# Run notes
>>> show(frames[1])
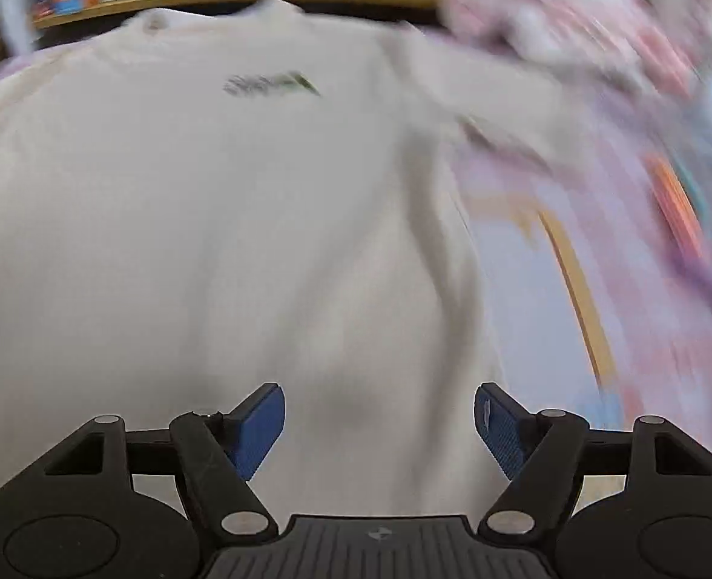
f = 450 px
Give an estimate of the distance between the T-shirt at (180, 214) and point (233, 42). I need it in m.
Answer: 0.265 meters
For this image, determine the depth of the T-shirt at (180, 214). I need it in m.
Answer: 0.263 meters
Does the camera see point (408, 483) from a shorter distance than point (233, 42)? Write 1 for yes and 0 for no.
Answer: 1
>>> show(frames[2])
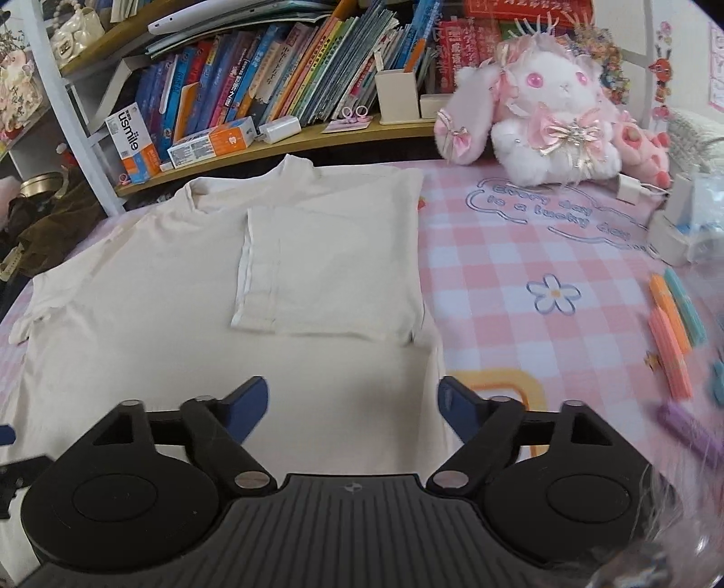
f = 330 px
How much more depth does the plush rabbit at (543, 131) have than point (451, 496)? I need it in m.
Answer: 0.218 meters
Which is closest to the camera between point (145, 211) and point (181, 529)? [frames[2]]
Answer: point (181, 529)
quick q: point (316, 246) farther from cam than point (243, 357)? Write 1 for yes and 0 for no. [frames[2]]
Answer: 1
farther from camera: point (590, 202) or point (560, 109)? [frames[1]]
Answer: point (560, 109)
